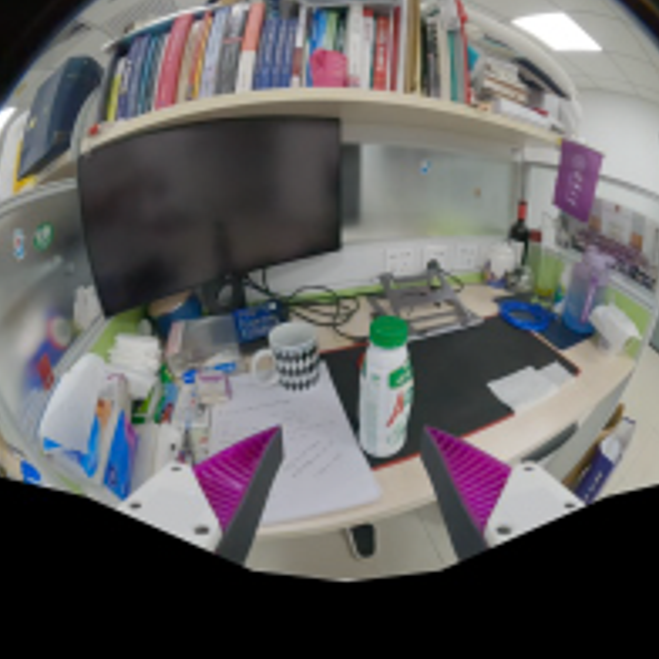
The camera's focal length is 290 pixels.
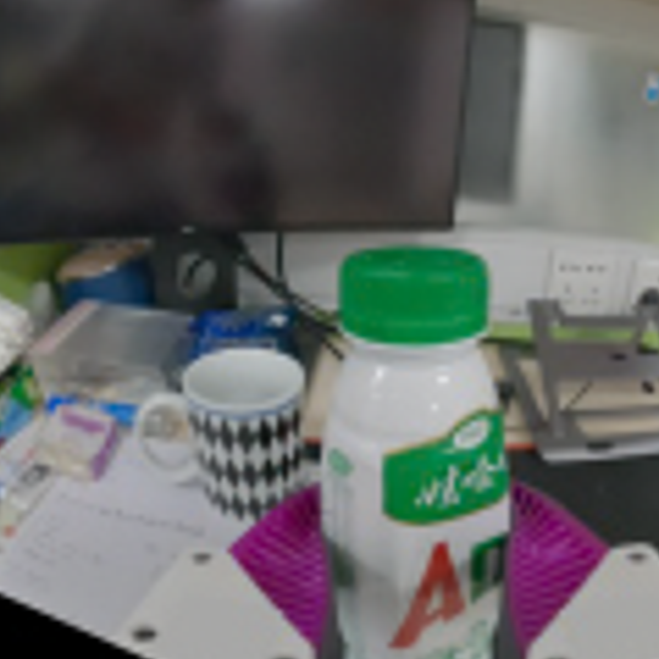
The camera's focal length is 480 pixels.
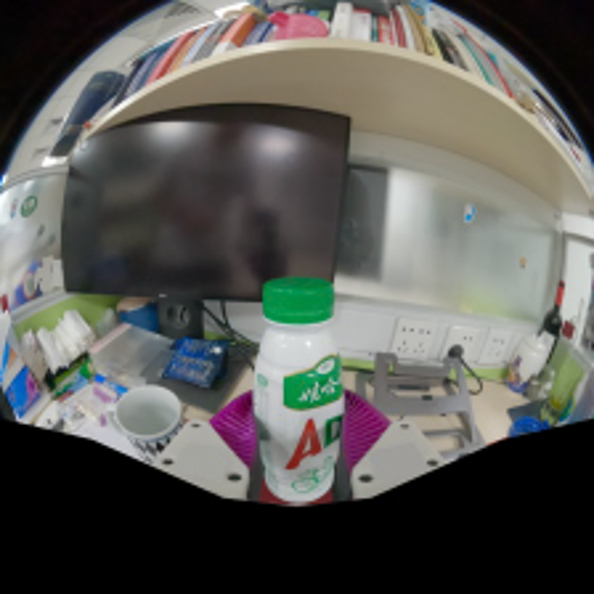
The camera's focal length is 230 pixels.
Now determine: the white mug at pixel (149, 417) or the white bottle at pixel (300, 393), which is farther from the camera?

white mug

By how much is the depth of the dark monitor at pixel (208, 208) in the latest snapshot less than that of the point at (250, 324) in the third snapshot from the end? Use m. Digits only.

0.332

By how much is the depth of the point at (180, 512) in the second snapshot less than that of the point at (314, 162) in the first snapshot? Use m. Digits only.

0.245

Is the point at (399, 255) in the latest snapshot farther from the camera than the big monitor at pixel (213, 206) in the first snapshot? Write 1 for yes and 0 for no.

0

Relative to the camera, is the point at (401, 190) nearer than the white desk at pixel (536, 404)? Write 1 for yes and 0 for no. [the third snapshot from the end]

0

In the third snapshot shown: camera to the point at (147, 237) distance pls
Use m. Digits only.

0.306

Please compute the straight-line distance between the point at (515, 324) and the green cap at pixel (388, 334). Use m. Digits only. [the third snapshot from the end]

0.520

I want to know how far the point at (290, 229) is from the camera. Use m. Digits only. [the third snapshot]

0.341

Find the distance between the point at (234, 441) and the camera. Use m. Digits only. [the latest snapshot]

0.081

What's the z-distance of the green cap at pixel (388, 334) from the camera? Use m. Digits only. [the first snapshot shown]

0.296

